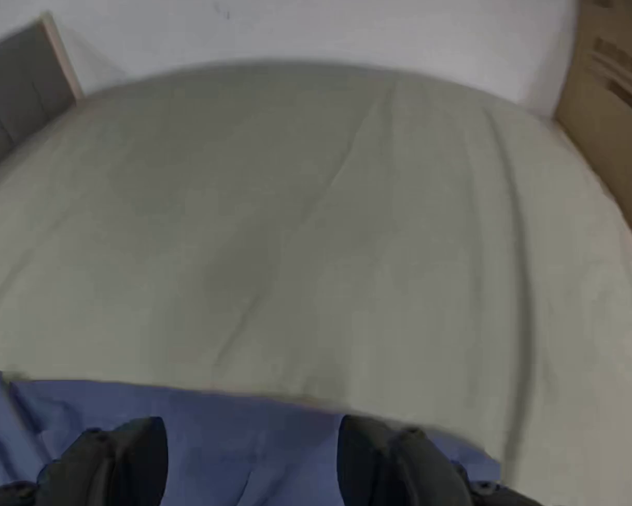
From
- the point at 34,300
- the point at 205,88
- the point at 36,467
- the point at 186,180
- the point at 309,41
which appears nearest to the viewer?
the point at 36,467

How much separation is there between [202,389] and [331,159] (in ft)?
0.825

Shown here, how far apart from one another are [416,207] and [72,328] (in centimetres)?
30.8

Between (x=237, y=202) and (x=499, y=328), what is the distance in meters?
0.237

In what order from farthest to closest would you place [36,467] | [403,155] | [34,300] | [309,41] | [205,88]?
[309,41], [205,88], [403,155], [34,300], [36,467]

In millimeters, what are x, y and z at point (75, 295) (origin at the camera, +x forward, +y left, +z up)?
(183, 194, -29)

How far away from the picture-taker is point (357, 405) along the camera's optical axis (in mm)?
152

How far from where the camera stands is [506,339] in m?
0.185

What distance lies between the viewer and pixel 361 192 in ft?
0.892

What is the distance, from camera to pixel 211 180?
0.278m

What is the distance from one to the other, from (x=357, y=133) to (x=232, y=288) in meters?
0.256

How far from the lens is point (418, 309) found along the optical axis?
0.195 meters

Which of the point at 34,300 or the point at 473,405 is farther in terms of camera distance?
the point at 34,300

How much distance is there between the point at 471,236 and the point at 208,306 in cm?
22.8

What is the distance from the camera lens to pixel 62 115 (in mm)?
518

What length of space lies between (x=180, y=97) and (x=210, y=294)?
0.440 m

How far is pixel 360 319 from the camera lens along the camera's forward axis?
0.188 meters

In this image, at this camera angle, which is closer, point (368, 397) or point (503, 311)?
point (368, 397)

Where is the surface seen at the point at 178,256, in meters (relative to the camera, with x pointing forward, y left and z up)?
(0.213, 0.107, -0.001)

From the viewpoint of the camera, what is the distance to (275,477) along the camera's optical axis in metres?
0.128

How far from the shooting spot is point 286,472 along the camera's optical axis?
0.429 ft

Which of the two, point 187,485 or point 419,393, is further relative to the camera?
point 419,393

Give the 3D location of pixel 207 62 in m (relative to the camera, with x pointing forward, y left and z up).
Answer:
(0.630, 0.244, 0.502)
